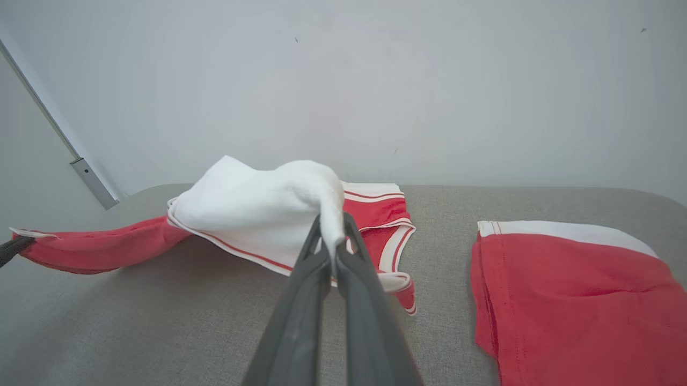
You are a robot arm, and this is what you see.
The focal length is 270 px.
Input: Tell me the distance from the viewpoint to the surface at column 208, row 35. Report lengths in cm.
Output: Around 54.9 cm.
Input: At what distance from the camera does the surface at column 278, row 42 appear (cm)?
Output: It's 51.8 cm away.
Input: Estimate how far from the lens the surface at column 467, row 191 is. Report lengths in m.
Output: 0.413 m or so.
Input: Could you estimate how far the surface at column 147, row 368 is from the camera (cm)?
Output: Looks like 24.4 cm.
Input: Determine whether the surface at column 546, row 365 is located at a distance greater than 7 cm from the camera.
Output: yes
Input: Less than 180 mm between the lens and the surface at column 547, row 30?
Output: no
